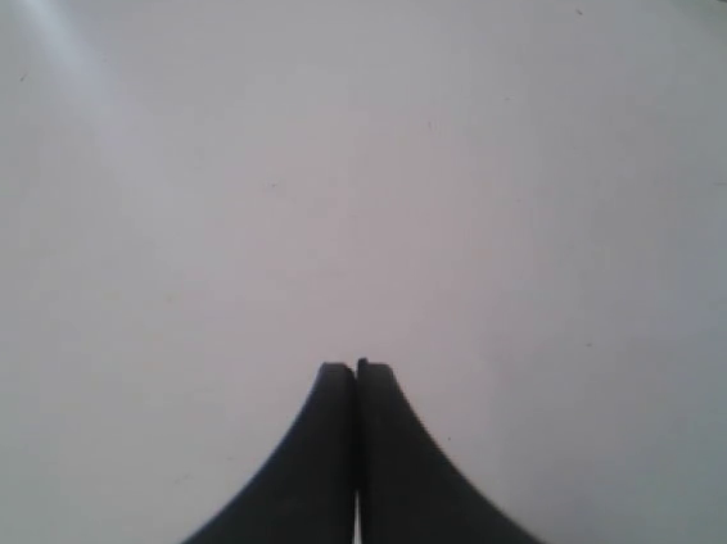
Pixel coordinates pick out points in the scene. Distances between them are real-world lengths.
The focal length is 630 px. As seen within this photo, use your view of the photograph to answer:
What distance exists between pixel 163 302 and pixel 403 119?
0.156 metres

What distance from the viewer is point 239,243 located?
29.9 centimetres

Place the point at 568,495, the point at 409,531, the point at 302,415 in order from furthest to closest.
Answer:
the point at 568,495
the point at 302,415
the point at 409,531

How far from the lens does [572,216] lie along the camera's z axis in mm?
276

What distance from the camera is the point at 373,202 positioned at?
301 mm

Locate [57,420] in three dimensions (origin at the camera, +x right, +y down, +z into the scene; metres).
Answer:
(-0.122, 0.059, 0.255)

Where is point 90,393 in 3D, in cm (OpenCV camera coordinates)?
(-11.2, 4.9, 26.0)

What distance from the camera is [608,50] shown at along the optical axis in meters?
0.342

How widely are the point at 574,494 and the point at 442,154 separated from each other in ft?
0.556

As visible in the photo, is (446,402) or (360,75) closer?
(446,402)

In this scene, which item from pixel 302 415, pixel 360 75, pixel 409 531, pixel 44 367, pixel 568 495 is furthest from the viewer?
pixel 360 75

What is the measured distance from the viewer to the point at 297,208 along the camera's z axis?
30.7 centimetres

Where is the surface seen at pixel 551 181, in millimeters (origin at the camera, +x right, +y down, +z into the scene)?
(86, -41, 290)

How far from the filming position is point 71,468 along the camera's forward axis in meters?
0.240

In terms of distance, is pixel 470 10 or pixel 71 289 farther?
pixel 470 10

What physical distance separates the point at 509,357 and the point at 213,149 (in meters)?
0.202

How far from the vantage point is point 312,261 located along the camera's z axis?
0.933ft

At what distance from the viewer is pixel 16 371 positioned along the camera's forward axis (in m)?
0.274

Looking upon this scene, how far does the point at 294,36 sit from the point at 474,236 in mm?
210

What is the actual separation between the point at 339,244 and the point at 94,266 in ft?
0.399

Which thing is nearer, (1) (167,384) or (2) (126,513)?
(2) (126,513)

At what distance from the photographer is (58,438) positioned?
0.249 m

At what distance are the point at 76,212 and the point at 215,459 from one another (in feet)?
0.568
